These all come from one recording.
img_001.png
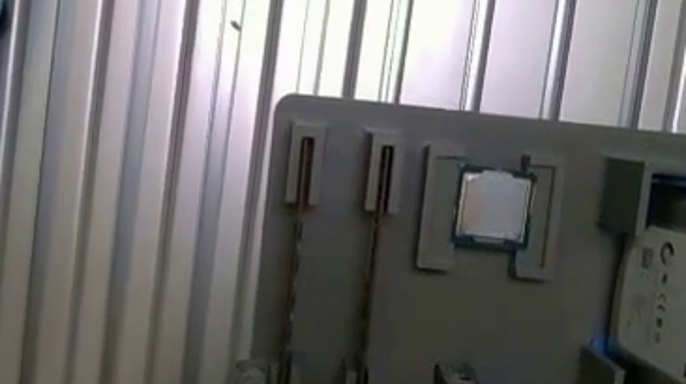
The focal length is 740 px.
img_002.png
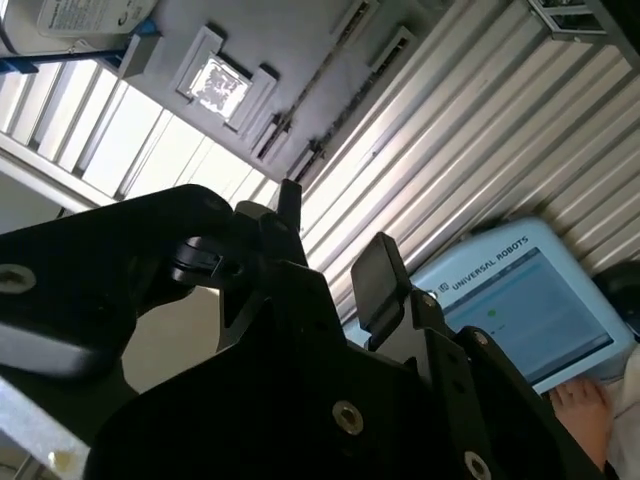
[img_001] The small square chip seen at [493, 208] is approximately 3 centimeters in width.
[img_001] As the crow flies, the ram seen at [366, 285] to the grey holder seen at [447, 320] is 4 centimeters.
